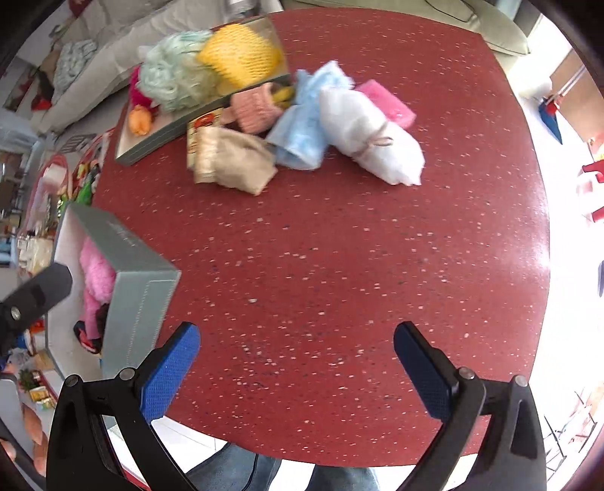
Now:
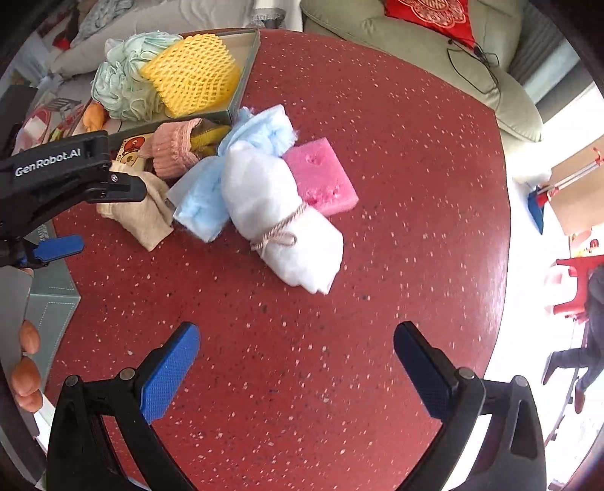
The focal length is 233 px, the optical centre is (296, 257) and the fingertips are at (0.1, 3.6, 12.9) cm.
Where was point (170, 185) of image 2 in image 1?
[263, 136]
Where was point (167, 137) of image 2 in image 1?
[248, 99]
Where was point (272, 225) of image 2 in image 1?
[373, 133]
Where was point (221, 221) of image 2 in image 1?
[322, 148]
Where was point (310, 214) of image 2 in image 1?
[393, 124]
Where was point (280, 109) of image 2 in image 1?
[333, 63]
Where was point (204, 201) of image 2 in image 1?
[306, 133]
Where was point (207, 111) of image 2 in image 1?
[268, 78]
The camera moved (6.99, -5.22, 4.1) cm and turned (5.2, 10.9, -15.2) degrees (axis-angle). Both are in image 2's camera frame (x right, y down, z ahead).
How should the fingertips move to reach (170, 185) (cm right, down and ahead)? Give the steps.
In image 1: (263, 136)
Lens distortion: too large to triangulate
Depth ≈ 20.0 cm
Right of the camera ≈ -12.6 cm
Down from the camera ≈ -7.2 cm
Offset = (right, down, depth) - fingertips = (-12.6, -7.2, 20.0) - (0.1, 3.6, 12.9) = (-12.7, -10.8, 7.1) cm
Between the fingers? no
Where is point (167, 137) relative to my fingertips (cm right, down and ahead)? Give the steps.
In image 1: (248, 99)
Lens distortion: too large to triangulate
Depth ≈ 16.5 cm
Right of the camera ≈ -11.5 cm
Down from the camera ≈ -10.8 cm
Offset = (right, down, depth) - fingertips = (-11.5, -10.8, 16.5) - (0.1, 3.6, 12.9) = (-11.6, -14.4, 3.6) cm
Between the fingers? no
